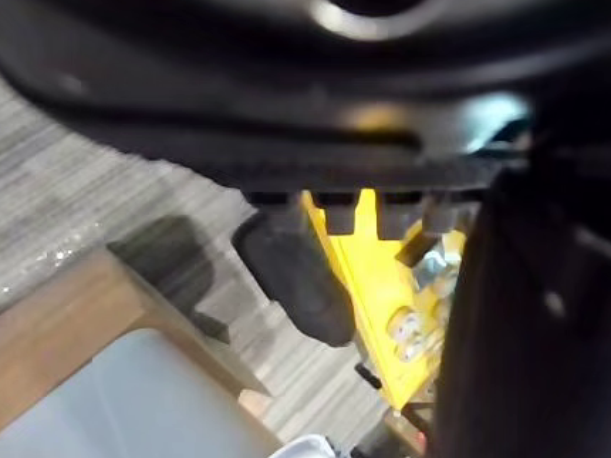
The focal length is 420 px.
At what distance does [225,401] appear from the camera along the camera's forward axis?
0.453 meters

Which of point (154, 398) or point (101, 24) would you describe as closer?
point (101, 24)

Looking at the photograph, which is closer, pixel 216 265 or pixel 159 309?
pixel 159 309

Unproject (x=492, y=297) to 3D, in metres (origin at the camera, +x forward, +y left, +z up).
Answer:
(0.046, -0.022, -0.008)

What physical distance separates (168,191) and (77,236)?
16.4 centimetres

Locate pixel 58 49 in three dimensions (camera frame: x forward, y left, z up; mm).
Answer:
(49, 25, 18)

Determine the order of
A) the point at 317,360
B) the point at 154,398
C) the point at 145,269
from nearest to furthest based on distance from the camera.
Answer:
the point at 154,398 → the point at 145,269 → the point at 317,360

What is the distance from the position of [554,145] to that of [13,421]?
660 mm

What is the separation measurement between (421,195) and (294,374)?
1392mm

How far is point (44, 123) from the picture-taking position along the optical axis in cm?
68.9

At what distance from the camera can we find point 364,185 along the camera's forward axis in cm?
8.2

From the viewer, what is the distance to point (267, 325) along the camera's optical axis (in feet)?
3.947

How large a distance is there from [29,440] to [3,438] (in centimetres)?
4.2

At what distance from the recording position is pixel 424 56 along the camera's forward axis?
0.044 metres

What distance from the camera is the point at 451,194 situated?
3.95 inches

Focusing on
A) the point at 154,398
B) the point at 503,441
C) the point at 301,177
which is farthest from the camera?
the point at 154,398

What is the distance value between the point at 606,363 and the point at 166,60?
53mm

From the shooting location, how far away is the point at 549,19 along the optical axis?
40 mm

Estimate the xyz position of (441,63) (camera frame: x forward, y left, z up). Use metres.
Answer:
(0.044, -0.014, 0.017)

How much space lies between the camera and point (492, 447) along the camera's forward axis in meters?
0.046

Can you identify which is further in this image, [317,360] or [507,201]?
[317,360]

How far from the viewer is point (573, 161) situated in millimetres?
45
